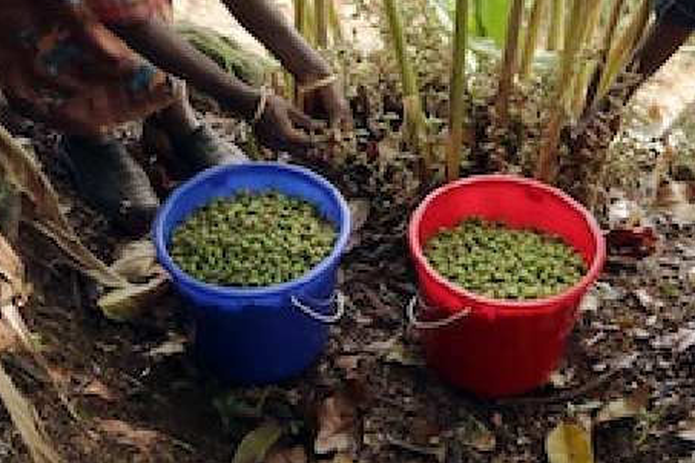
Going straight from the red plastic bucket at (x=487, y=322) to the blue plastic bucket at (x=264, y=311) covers 0.3 m.
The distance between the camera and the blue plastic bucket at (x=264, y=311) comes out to 1.9 m.
